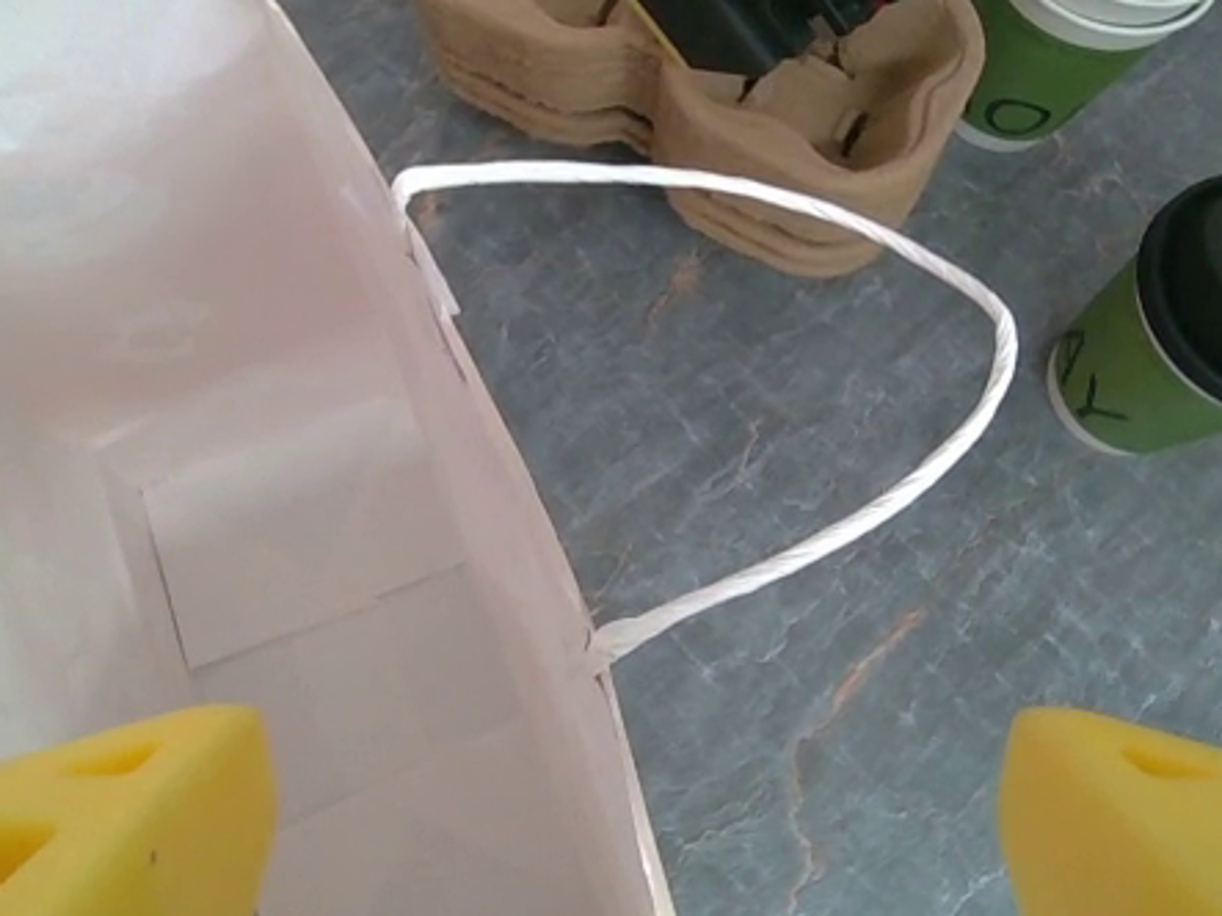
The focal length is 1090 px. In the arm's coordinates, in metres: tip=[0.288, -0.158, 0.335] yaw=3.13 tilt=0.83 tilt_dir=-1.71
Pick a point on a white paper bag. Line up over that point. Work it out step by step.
White paper bag: at (56, 302)
Spot straight below the gripper: (523, 770)
Gap right in the image ≈ -0.123 m
Gap up in the image ≈ 0.109 m
Image right, in the arm's axes = (cos(yaw), sin(yaw)) = (cos(3.13), sin(3.13)) = (-1.000, 0.012)
Image up, in the arm's axes = (-sin(yaw), cos(yaw)) = (-0.012, -1.000)
Move = gap right · image right + gap up · image up = -0.123 · (-1.000, 0.012) + 0.109 · (-0.012, -1.000) = (0.122, -0.110) m
Target = tip + move = (0.288, -0.158) + (0.122, -0.110) = (0.410, -0.268) m
Distance to move = √(0.122² + (-0.110)²) = 0.164 m
Lined up to begin with (within 0.02 m)? 0.164 ≥ 0.02, so no
